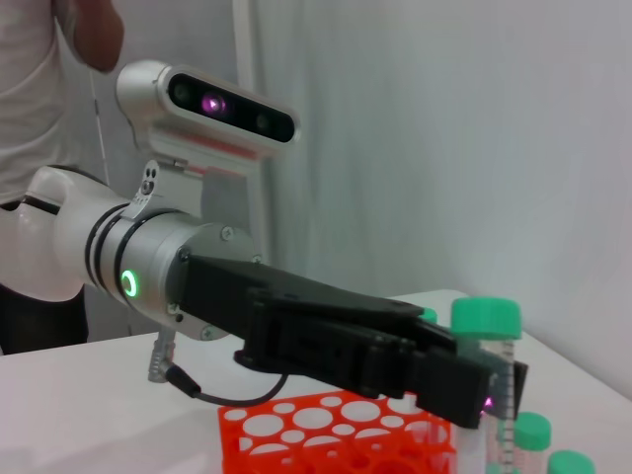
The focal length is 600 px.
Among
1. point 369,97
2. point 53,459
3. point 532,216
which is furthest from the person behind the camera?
point 369,97

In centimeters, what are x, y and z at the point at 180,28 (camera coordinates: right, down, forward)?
(-35.2, -51.9, 148.7)

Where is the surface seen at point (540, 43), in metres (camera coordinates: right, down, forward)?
(0.212, -0.190, 0.589)

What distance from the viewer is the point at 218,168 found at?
30.3cm

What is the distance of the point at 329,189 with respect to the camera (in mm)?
1125

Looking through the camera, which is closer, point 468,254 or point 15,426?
point 15,426

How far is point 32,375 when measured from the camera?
0.593 m

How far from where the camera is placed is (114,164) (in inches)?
61.27

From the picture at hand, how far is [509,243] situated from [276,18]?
82.6 centimetres

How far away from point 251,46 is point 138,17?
281 millimetres

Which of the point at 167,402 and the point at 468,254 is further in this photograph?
the point at 468,254

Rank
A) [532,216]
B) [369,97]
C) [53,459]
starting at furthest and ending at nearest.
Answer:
[369,97] → [532,216] → [53,459]

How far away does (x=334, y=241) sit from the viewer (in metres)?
1.132

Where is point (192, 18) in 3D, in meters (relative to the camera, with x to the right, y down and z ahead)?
(-0.322, -0.543, 1.484)

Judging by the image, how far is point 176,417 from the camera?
526 mm

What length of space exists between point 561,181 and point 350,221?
0.504 m

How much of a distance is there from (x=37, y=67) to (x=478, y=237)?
0.701m

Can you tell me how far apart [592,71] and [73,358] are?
1.884ft

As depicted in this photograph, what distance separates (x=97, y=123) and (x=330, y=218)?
28.74 inches

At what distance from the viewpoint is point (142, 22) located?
1.468 metres

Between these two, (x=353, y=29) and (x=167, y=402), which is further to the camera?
(x=353, y=29)

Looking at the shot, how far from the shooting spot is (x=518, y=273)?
658mm

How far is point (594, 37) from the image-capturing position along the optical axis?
52.8cm
